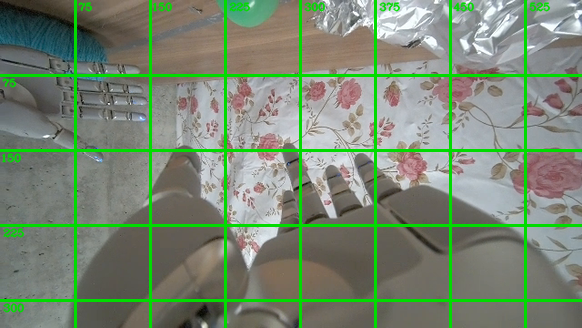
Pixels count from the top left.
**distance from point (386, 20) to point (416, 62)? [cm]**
23.1cm

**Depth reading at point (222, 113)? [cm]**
74.2cm

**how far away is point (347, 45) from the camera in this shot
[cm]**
39.5cm

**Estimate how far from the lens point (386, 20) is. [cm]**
26.1cm

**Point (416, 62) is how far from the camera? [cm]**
43.4cm

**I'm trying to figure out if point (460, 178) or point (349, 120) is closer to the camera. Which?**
point (460, 178)

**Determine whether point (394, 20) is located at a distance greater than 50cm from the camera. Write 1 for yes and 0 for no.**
0

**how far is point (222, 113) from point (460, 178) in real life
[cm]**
70.5cm

